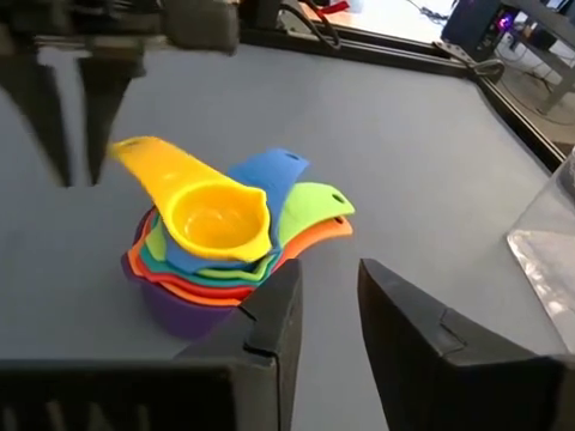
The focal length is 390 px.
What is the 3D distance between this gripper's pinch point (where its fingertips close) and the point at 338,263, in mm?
187

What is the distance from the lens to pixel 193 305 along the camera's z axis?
0.189m

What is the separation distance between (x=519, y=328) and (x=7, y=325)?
1.112 ft

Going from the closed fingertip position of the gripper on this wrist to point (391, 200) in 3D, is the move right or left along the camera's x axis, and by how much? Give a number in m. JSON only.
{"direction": "right", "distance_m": 0.081}

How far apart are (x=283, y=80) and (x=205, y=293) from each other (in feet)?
1.070

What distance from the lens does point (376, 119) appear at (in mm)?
449

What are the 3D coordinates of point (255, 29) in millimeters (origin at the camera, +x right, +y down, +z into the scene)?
(-38, -225, 477)

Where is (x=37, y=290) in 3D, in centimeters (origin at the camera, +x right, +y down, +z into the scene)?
(-13.9, 4.2, 22.4)

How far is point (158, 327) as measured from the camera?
22.8 cm

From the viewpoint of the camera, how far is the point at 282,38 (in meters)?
0.493

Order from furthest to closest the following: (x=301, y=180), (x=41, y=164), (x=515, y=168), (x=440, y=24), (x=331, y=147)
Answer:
(x=440, y=24)
(x=515, y=168)
(x=331, y=147)
(x=301, y=180)
(x=41, y=164)

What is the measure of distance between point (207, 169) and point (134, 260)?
6.4cm

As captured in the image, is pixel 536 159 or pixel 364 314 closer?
pixel 364 314

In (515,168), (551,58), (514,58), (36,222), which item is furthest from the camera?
(514,58)

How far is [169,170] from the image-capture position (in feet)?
0.697

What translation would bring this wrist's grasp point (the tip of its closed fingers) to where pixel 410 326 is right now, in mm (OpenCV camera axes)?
(8, 2, -37)

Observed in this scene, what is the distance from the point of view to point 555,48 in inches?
95.55

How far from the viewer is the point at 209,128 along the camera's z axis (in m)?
0.359

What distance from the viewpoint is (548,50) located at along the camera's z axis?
2410mm

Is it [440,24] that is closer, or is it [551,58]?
[551,58]

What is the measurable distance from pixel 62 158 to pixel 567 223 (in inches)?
15.32

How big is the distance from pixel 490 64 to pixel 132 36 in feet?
1.904

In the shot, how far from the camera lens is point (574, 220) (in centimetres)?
33.0

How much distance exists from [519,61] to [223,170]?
9.622 ft

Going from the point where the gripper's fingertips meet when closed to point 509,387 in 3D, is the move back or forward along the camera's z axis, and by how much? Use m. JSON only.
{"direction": "back", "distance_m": 0.063}

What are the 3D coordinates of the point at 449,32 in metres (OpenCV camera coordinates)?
(1.234, -1.388, 2.933)

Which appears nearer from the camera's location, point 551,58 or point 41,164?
point 41,164
